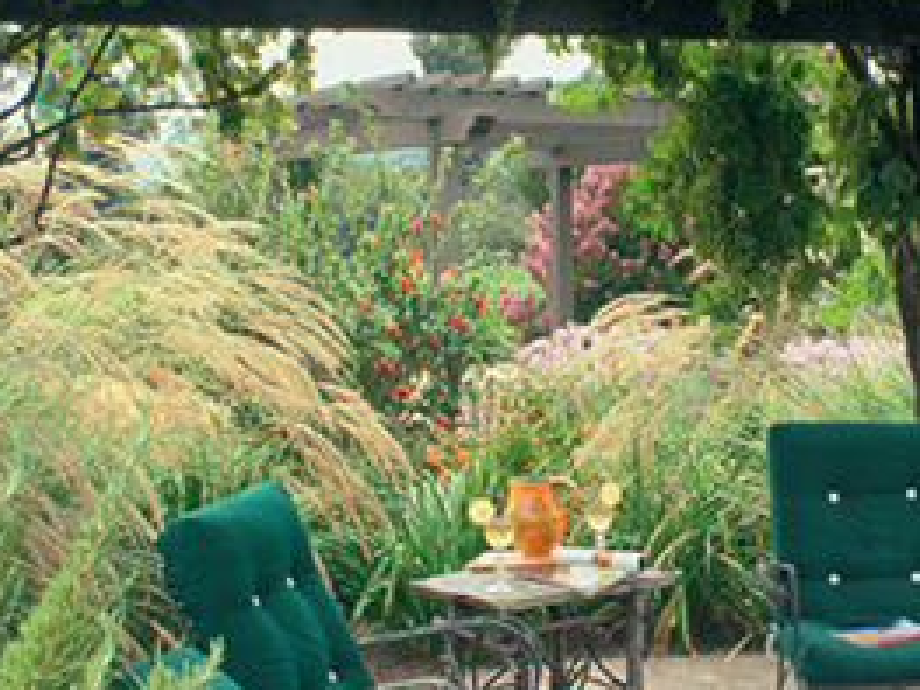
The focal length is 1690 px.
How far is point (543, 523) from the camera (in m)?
4.844
